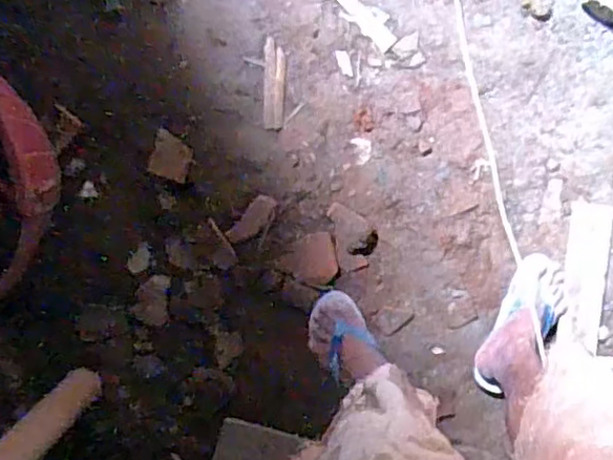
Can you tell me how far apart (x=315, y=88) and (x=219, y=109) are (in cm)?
15.9

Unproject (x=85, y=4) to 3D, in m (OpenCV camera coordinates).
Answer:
(-0.337, -0.344, 0.993)

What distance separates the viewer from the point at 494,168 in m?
1.05

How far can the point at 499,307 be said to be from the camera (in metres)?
1.09

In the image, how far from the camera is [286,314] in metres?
1.09

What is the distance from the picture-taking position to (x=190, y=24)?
1.02 metres

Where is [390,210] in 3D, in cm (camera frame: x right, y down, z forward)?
(14.0, -3.2, 105.8)

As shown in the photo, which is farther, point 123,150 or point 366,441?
point 123,150

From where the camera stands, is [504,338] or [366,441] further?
[504,338]

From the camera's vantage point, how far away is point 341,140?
1.06 metres

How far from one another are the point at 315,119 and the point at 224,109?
149 millimetres

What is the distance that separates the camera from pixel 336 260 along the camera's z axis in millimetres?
1076

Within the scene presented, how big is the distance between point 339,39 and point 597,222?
21.10 inches

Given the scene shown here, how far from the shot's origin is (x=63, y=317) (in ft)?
3.39

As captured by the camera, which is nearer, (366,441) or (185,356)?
(366,441)

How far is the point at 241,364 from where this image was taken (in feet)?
3.57

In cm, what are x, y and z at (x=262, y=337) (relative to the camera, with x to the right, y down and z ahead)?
(-7.4, 18.2, 109.1)

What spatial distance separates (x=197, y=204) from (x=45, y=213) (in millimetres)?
234

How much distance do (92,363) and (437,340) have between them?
576mm

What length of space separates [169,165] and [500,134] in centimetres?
54.9

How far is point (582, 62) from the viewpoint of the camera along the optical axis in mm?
1051
